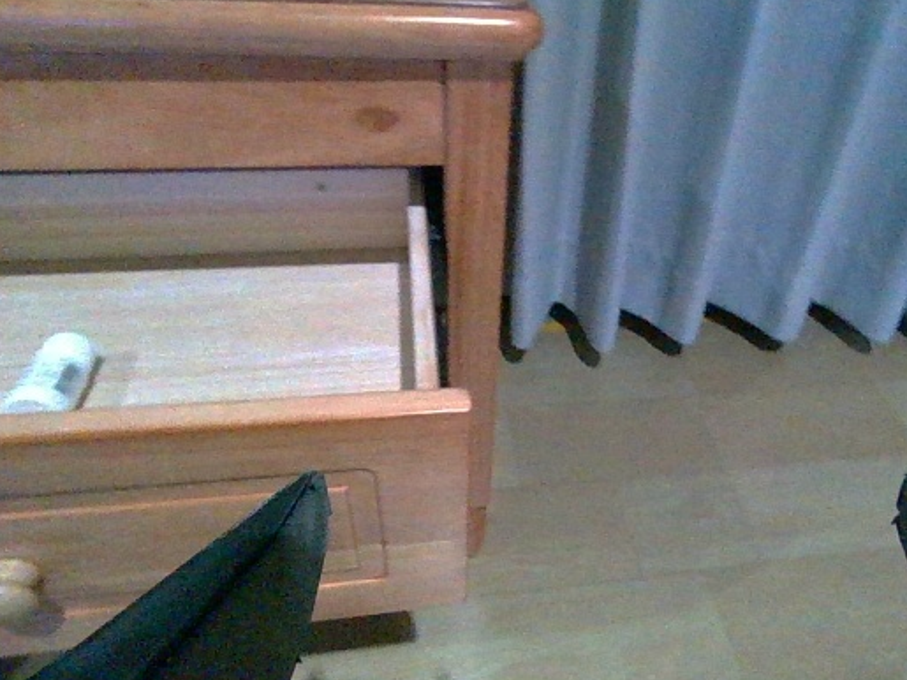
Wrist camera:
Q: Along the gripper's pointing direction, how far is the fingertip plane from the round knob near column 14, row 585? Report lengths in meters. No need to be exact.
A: The round knob near column 14, row 585: 0.12 m.
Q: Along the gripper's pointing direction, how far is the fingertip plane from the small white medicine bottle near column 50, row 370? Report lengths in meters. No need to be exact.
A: The small white medicine bottle near column 50, row 370: 0.25 m.
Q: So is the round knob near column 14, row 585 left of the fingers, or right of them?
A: I'm going with left.
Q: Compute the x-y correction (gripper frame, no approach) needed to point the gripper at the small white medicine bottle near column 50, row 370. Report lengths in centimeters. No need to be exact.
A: You'd move 29 cm to the left and 14 cm down.
